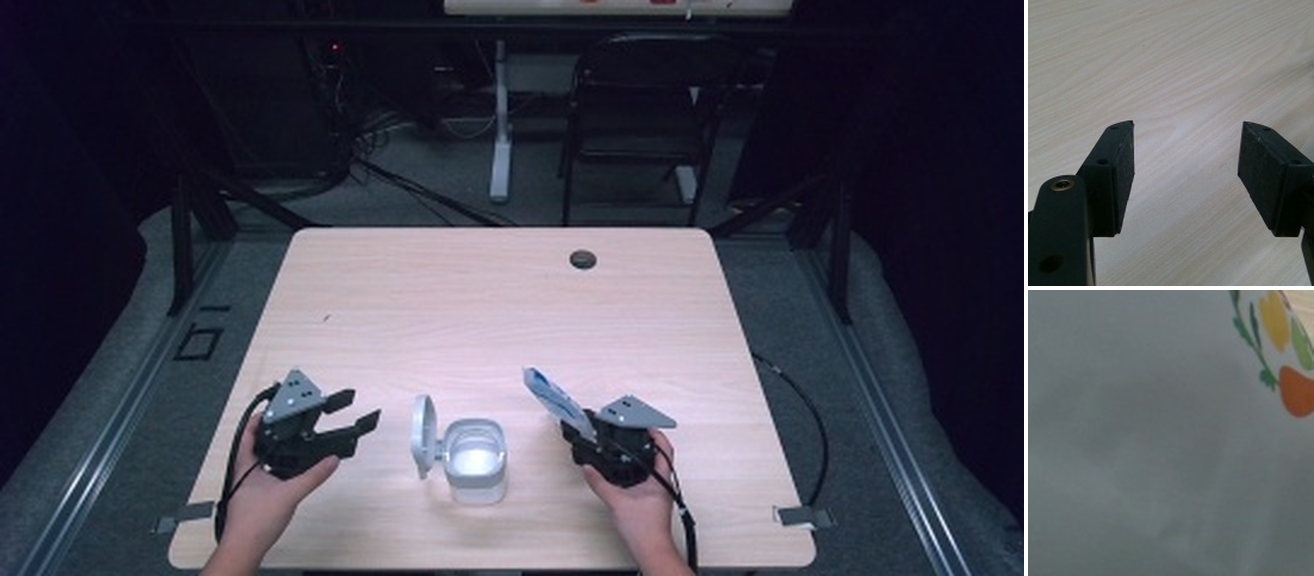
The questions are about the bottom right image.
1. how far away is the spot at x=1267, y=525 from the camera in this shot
6.8 centimetres
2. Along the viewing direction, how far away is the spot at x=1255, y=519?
6.6 centimetres
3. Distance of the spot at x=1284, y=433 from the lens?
7.1 centimetres
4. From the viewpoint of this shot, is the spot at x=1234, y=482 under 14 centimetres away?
yes
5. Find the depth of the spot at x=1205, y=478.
6.0 centimetres
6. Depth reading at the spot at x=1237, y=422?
6.4 centimetres
